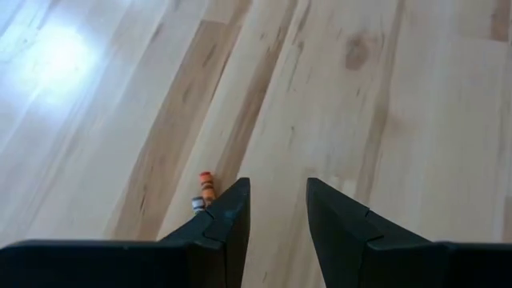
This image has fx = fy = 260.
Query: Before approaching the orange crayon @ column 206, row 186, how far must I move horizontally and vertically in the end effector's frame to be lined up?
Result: Left 50 millimeters, down 43 millimeters.
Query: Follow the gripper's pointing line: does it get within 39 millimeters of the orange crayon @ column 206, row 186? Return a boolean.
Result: False
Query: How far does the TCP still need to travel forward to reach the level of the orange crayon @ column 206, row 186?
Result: 83 millimeters.
